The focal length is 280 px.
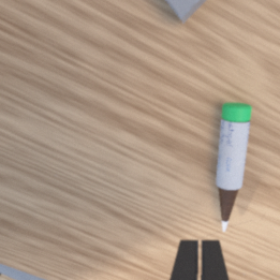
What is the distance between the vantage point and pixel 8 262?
23.6 centimetres

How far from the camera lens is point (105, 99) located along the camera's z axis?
0.180 meters

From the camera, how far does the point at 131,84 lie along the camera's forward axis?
0.174m

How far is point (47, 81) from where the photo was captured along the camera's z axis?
0.607ft

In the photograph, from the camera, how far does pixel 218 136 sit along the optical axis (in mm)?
171

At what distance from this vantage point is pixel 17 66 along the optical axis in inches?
7.34

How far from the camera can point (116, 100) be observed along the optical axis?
0.587ft

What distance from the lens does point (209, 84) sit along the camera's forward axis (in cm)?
16.4
